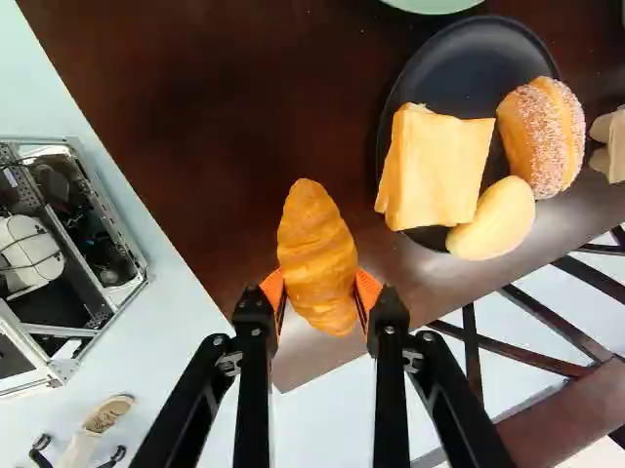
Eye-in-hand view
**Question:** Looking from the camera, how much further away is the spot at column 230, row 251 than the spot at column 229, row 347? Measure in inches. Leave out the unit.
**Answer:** 5.3

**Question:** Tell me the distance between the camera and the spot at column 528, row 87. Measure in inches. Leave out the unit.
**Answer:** 9.4

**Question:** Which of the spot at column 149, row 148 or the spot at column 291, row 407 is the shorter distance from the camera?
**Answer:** spot at column 149, row 148

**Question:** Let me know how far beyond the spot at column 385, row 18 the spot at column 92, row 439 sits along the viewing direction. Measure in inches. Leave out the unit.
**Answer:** 31.8

